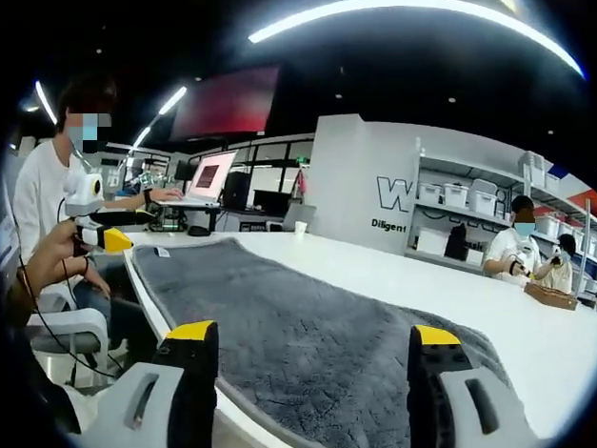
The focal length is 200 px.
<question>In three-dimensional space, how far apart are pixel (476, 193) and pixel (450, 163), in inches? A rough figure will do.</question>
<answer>19 inches</answer>
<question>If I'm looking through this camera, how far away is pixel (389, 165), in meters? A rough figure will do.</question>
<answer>2.72 meters</answer>
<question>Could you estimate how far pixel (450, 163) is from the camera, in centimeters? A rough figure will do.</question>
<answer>181 centimeters</answer>
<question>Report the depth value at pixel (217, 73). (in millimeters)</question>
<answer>786 millimeters</answer>
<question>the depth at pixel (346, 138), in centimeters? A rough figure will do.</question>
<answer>293 centimeters</answer>
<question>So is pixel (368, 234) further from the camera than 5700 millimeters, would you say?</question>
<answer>No</answer>
